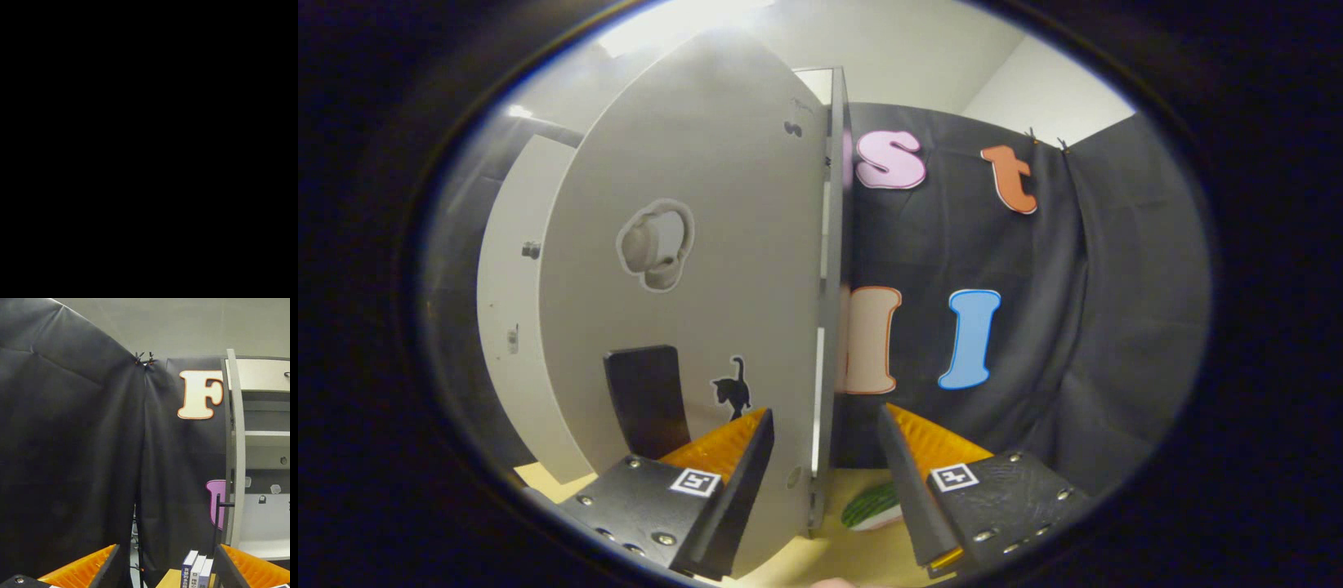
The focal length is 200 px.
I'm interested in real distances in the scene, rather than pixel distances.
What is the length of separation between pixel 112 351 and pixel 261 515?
102.0 centimetres

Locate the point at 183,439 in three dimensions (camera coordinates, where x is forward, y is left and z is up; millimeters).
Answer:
(906, -185, 23)

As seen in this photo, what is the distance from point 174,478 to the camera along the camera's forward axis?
2.939 feet

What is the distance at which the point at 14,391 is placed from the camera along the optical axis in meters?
0.374

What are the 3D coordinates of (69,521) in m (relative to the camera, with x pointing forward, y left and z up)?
(0.488, 0.228, -0.251)

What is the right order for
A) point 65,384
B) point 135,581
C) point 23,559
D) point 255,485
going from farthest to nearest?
point 135,581 → point 255,485 → point 65,384 → point 23,559

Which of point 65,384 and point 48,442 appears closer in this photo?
point 48,442

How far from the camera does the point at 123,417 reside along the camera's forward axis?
803mm

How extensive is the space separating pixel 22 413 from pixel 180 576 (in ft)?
3.408

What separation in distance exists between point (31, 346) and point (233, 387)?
0.520 m

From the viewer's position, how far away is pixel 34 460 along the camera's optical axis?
0.424 meters

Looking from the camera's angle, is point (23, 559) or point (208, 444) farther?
point (208, 444)

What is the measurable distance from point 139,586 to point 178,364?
1449 millimetres

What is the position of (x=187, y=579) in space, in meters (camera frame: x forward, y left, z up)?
(0.502, -0.137, -0.540)

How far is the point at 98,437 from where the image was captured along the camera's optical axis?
652 millimetres

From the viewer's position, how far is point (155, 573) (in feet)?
2.623

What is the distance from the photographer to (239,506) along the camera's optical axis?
0.865ft

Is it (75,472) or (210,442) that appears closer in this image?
(75,472)

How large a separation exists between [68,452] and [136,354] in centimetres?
76.3

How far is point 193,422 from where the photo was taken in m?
0.895

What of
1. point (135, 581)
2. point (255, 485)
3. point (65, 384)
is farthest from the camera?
point (135, 581)

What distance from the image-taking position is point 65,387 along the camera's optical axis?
52.7cm

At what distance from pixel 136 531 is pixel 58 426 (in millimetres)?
691
